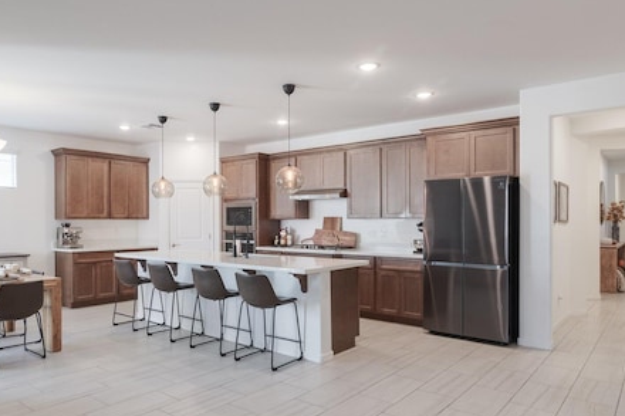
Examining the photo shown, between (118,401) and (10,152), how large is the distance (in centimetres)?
489

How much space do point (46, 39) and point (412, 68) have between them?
305 centimetres

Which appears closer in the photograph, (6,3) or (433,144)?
(6,3)

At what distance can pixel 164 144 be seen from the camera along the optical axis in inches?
304

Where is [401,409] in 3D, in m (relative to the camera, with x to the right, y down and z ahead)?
(0.62, 1.44, 3.31)

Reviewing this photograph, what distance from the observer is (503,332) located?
508cm

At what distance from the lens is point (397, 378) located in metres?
3.96

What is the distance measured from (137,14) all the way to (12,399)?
2.95 m

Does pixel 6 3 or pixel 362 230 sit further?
pixel 362 230

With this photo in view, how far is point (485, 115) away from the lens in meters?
6.12

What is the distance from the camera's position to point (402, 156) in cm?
644

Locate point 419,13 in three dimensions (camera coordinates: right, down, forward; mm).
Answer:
(687, -1273, 3196)

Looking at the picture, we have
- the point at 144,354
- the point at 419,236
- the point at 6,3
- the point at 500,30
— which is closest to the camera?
the point at 6,3

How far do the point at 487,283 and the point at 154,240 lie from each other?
17.6ft

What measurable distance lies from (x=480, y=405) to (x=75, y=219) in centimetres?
612

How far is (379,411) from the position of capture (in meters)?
3.27

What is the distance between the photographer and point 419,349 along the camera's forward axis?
4.88 metres

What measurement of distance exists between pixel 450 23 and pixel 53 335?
4517 millimetres

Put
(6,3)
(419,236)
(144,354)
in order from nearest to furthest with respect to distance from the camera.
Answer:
(6,3), (144,354), (419,236)

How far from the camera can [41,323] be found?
447cm

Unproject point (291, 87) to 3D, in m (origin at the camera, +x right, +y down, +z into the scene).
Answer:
(-0.22, -1.20, 4.67)

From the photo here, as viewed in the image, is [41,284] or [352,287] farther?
[352,287]

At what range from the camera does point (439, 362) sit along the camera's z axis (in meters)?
4.47
